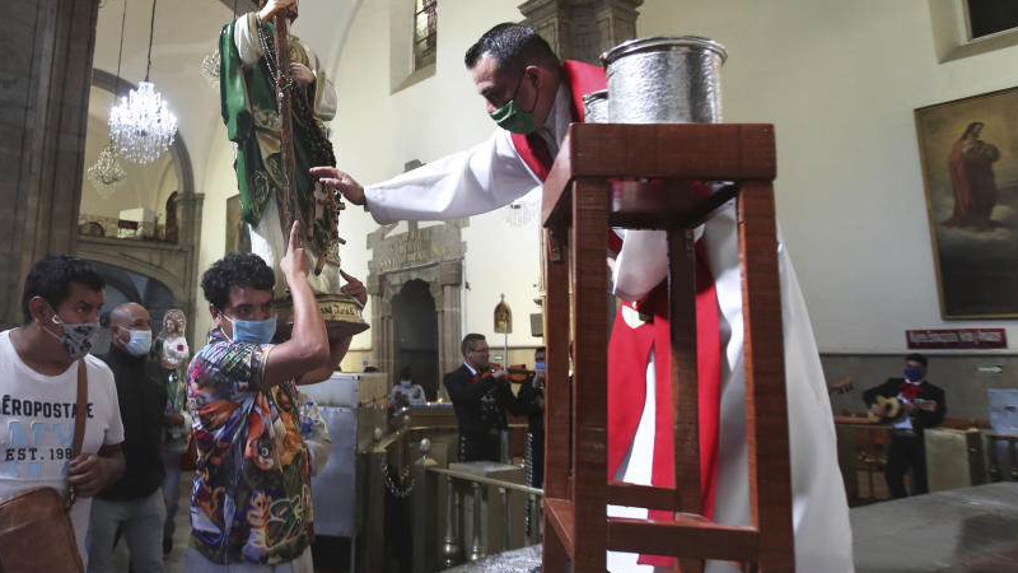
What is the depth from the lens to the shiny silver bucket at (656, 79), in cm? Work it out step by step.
Edges: (601, 57), (727, 57)
Actual size parallel to the image plane ≈ 19.2 cm
Size in pixels = 727 - 601 = 126 px
Focal length ≈ 680 px
Depth = focal length · actual size / size in pixels = 680 · 19.2 / 126 = 103.6 cm
